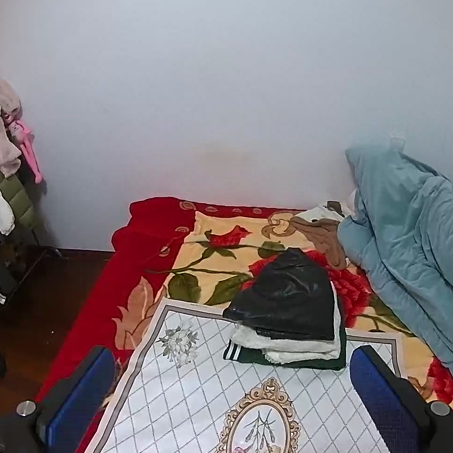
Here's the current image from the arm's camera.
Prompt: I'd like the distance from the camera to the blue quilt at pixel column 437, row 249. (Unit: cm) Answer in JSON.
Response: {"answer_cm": 74}

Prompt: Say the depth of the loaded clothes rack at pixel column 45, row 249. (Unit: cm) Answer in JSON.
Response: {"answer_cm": 176}

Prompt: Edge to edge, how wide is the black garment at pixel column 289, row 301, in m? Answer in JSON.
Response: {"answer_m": 0.27}

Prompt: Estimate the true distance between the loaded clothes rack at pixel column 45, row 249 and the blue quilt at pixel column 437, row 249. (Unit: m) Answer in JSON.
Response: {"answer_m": 2.24}

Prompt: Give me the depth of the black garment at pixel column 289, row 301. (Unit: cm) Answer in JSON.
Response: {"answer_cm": 73}

